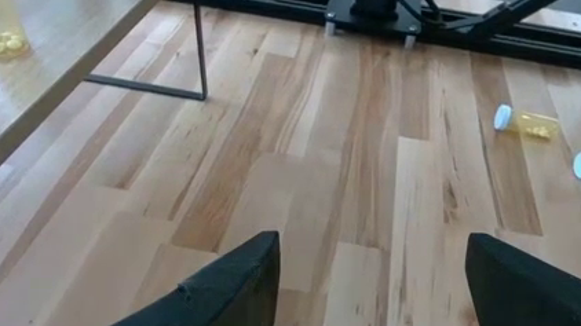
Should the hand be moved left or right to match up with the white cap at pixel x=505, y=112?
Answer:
Hmm, right.
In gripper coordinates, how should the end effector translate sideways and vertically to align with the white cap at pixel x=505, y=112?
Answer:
Move 16.4 centimeters right and 4.2 centimeters down.
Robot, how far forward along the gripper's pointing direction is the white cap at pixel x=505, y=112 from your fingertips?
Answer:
Looks like 37.4 centimeters.
